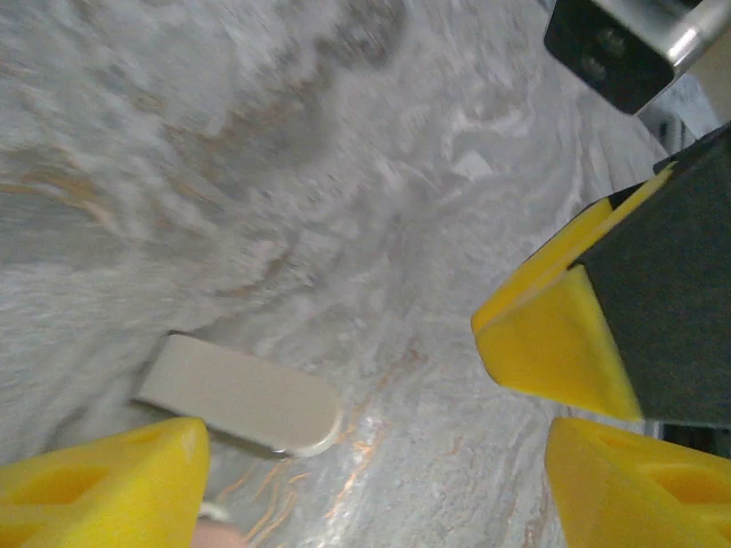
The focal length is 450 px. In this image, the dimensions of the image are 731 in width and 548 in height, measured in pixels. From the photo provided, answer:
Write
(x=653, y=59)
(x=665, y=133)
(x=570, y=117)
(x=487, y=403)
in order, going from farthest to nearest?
(x=665, y=133), (x=570, y=117), (x=487, y=403), (x=653, y=59)

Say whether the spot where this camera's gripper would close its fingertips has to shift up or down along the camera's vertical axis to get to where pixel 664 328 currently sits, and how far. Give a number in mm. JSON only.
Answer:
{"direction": "up", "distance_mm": 24}

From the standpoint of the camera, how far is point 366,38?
269 mm

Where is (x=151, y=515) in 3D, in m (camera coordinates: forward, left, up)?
(0.072, 0.036, -0.039)

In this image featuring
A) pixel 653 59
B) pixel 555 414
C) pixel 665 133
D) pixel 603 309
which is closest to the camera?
pixel 603 309

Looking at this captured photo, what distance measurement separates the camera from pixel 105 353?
15.5 centimetres

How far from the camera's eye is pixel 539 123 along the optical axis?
0.344m

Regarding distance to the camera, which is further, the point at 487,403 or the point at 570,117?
the point at 570,117

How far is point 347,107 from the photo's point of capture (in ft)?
0.804

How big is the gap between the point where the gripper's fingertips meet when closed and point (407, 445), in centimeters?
12.2

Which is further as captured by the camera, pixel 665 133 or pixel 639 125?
pixel 665 133

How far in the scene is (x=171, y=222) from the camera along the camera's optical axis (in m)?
0.179

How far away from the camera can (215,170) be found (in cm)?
19.5

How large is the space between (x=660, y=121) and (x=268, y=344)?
0.536 metres

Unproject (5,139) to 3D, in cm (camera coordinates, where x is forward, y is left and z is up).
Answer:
(15.6, 12.9, 4.8)

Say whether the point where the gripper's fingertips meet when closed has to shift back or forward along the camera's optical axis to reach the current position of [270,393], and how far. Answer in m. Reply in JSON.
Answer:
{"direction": "forward", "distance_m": 0.051}

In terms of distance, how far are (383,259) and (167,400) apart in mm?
123

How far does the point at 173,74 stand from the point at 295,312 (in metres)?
0.118

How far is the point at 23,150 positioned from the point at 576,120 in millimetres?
379

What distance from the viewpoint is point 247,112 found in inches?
8.32

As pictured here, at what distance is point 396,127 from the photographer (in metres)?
0.261

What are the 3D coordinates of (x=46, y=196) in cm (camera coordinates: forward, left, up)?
(15.8, 11.6, 2.8)

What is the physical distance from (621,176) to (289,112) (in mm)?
310

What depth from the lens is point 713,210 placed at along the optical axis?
8.6 centimetres

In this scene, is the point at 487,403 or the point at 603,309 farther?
the point at 487,403

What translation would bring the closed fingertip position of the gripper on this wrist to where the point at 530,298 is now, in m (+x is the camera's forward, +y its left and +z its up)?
(0.013, -0.036, 0.029)
